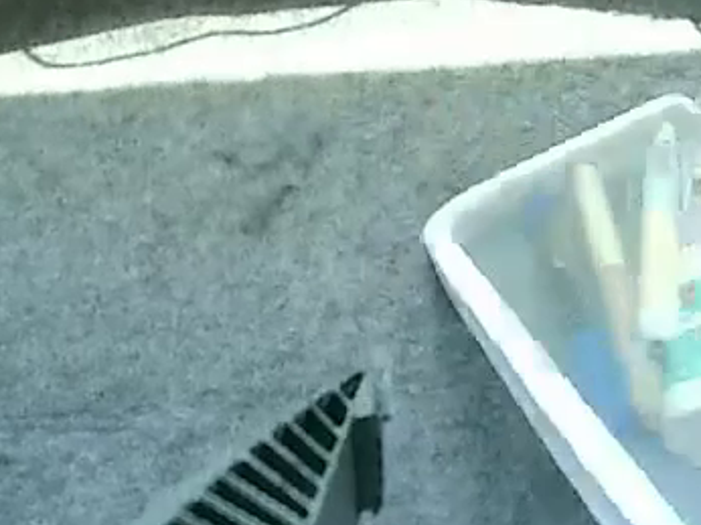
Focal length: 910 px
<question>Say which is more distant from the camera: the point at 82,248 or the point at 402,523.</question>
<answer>The point at 82,248</answer>
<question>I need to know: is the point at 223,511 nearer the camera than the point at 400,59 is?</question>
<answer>Yes</answer>
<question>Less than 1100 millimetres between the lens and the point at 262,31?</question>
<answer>Yes</answer>
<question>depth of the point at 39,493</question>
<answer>346 millimetres</answer>
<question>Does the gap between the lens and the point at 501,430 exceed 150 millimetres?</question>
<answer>Yes</answer>
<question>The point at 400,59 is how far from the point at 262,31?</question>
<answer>72 millimetres</answer>
